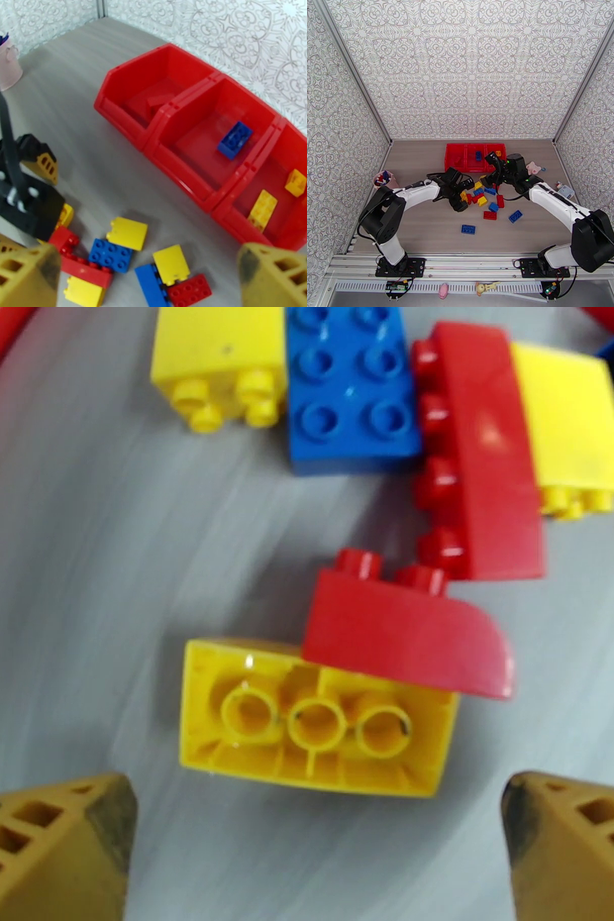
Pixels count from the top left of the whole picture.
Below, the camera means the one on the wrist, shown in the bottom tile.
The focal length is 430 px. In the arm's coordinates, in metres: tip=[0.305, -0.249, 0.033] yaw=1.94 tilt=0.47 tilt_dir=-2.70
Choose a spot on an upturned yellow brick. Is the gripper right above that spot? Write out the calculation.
Upturned yellow brick: at (319, 730)
Where the gripper would land: (320, 797)
Gap right in the picture ≈ -0.001 m
Gap up in the picture ≈ 0.017 m
Picture right, in the arm's axes = (cos(yaw), sin(yaw)) = (cos(1.94), sin(1.94)) = (-0.361, 0.933)
Picture up, in the arm's axes = (-sin(yaw), cos(yaw)) = (-0.933, -0.361)
Move = gap right × picture right + gap up × picture up = -0.001 × (-0.361, 0.933) + 0.017 × (-0.933, -0.361) = (-0.016, -0.007) m
New position = tip + move = (0.305, -0.249) + (-0.016, -0.007) = (0.289, -0.256) m
Distance to move = √((-0.016)² + (-0.007)²) = 0.017 m
Lined up (within 0.02 m)? 0.017 < 0.02, so yes
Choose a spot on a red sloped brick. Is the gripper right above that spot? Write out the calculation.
Red sloped brick: at (403, 634)
Where the gripper would land: (320, 797)
Gap right in the picture ≈ 0.016 m
Gap up in the picture ≈ 0.041 m
Picture right, in the arm's axes = (cos(yaw), sin(yaw)) = (cos(1.94), sin(1.94)) = (-0.361, 0.933)
Picture up, in the arm's axes = (-sin(yaw), cos(yaw)) = (-0.933, -0.361)
Move = gap right × picture right + gap up × picture up = 0.016 × (-0.361, 0.933) + 0.041 × (-0.933, -0.361) = (-0.044, 0.000) m
New position = tip + move = (0.305, -0.249) + (-0.044, 0.000) = (0.261, -0.249) m
Distance to move = √((-0.044)² + 0.000²) = 0.044 m
Lined up (within 0.02 m)? 0.044 ≥ 0.02, so no
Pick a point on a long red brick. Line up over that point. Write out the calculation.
Long red brick: at (482, 459)
Where the gripper would land: (320, 797)
Gap right in the picture ≈ 0.035 m
Gap up in the picture ≈ 0.079 m
Picture right, in the arm's axes = (cos(yaw), sin(yaw)) = (cos(1.94), sin(1.94)) = (-0.361, 0.933)
Picture up, in the arm's axes = (-sin(yaw), cos(yaw)) = (-0.933, -0.361)
Move = gap right × picture right + gap up × picture up = 0.035 × (-0.361, 0.933) + 0.079 × (-0.933, -0.361) = (-0.086, 0.004) m
New position = tip + move = (0.305, -0.249) + (-0.086, 0.004) = (0.219, -0.245) m
Distance to move = √((-0.086)² + 0.004²) = 0.086 m
Lined up already (within 0.02 m)? 0.086 ≥ 0.02, so no
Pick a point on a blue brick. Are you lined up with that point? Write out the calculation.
Blue brick: at (352, 388)
Where the gripper would land: (320, 797)
Gap right in the picture ≈ 0.007 m
Gap up in the picture ≈ 0.100 m
Picture right, in the arm's axes = (cos(yaw), sin(yaw)) = (cos(1.94), sin(1.94)) = (-0.361, 0.933)
Picture up, in the arm's axes = (-sin(yaw), cos(yaw)) = (-0.933, -0.361)
Move = gap right × picture right + gap up × picture up = 0.007 × (-0.361, 0.933) + 0.100 × (-0.933, -0.361) = (-0.096, -0.030) m
New position = tip + move = (0.305, -0.249) + (-0.096, -0.030) = (0.209, -0.279) m
Distance to move = √((-0.096)² + (-0.030)²) = 0.101 m
Lined up (within 0.02 m)? 0.101 ≥ 0.02, so no
